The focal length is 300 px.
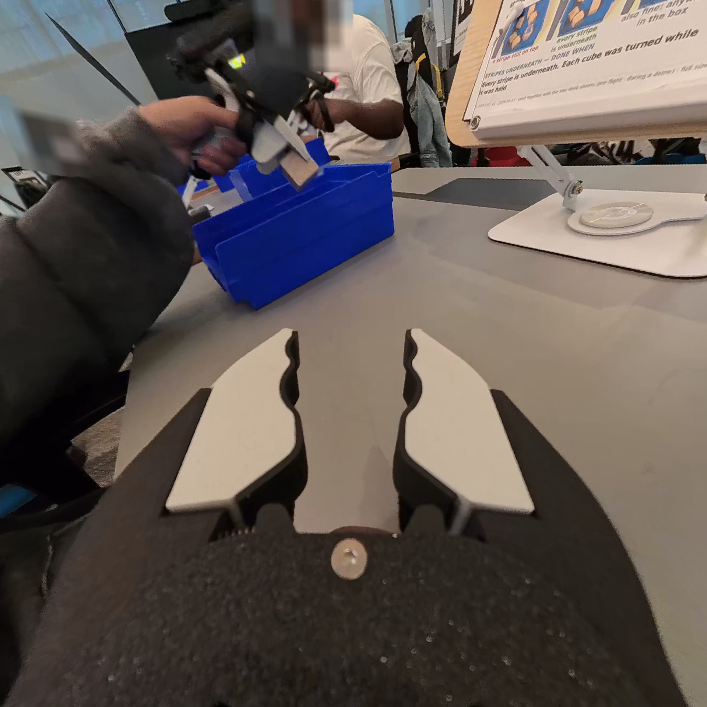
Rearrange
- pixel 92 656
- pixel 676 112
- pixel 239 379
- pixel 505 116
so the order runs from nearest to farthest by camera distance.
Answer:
1. pixel 92 656
2. pixel 239 379
3. pixel 676 112
4. pixel 505 116

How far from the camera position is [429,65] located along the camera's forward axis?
110.4cm

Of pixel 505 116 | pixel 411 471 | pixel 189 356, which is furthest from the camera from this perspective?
pixel 189 356

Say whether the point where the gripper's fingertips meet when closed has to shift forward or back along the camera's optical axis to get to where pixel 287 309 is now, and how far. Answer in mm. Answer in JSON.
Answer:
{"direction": "forward", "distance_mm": 262}

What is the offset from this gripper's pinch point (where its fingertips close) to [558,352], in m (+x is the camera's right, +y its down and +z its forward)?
(0.158, 0.009, 0.084)

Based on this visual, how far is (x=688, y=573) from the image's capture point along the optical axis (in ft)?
0.41

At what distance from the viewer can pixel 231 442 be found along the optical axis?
7.4 centimetres

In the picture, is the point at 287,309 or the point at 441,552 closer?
the point at 441,552

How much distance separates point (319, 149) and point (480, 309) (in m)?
0.90

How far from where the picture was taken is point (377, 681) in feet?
0.12

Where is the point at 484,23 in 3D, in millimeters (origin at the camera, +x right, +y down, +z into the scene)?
(134, -340, 305)

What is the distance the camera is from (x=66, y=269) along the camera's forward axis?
33.5 centimetres

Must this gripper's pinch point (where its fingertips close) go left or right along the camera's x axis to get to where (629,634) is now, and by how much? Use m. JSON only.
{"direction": "right", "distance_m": 0.042}

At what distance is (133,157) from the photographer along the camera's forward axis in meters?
0.34

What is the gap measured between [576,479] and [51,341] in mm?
474

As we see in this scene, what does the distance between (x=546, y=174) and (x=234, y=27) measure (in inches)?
16.01

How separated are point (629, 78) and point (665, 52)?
0.02 metres

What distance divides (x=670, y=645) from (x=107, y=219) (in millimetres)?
537

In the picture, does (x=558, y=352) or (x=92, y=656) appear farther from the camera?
(x=558, y=352)

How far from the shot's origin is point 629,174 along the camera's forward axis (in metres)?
0.42

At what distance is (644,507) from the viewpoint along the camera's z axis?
145 mm

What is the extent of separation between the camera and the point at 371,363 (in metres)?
0.28

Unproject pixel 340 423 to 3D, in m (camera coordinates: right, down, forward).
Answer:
(-0.010, 0.055, 0.236)

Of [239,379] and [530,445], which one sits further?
[239,379]

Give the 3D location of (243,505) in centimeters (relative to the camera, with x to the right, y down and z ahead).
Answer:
(-2.3, 3.2, 6.2)

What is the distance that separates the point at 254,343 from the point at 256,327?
0.117 ft

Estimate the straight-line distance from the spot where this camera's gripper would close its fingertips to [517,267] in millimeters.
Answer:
274
